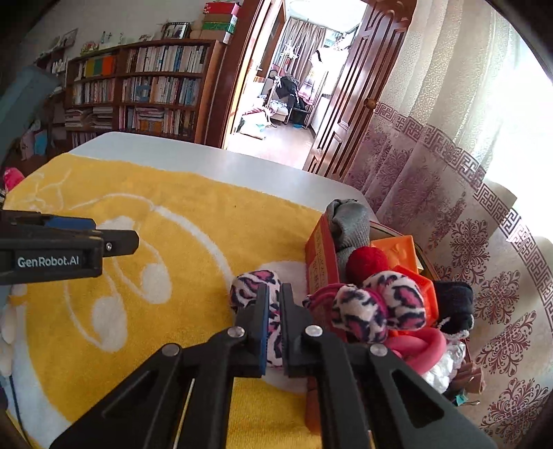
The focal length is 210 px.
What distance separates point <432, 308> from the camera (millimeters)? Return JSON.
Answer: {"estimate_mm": 142}
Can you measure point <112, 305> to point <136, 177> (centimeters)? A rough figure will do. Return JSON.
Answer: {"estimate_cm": 24}
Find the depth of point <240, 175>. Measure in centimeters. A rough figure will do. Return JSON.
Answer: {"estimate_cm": 40}
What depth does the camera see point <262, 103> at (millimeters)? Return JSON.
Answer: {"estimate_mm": 3392}
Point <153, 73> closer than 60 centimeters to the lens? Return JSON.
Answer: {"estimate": false}
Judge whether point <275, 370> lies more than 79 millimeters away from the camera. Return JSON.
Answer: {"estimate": true}
